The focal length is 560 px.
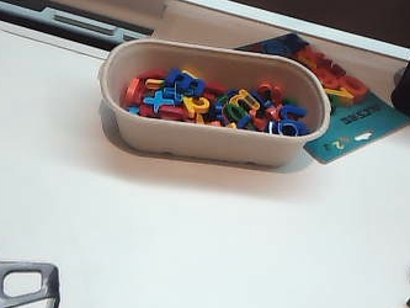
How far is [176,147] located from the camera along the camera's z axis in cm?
44.6

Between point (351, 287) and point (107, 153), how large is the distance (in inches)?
8.37

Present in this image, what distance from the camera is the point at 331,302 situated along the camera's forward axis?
382 millimetres

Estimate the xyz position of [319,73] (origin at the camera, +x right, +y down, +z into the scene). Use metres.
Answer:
(0.117, -0.083, 0.570)

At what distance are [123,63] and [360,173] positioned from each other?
0.738 ft

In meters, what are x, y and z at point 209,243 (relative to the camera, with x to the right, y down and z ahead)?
(0.004, 0.064, 0.401)

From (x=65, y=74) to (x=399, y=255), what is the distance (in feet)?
1.075

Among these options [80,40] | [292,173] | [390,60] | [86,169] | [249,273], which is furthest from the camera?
[390,60]

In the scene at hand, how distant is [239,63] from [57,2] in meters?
0.238

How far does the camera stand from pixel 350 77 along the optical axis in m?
0.578

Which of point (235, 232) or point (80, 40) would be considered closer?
point (235, 232)

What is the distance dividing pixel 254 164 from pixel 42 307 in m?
0.205

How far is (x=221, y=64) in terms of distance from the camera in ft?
1.649

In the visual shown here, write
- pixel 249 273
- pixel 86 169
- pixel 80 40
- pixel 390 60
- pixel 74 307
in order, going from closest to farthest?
1. pixel 74 307
2. pixel 249 273
3. pixel 86 169
4. pixel 80 40
5. pixel 390 60

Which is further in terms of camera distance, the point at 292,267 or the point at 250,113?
the point at 250,113

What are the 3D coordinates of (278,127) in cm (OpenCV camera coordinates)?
(6.0, -2.2, 45.2)

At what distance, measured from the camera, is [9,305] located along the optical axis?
25.3cm

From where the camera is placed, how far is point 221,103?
0.482 meters

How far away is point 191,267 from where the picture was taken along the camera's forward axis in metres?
0.384

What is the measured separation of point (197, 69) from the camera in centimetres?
50.4

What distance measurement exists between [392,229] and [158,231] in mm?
185

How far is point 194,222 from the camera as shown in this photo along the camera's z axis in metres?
0.414

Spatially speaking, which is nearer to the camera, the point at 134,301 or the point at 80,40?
the point at 134,301
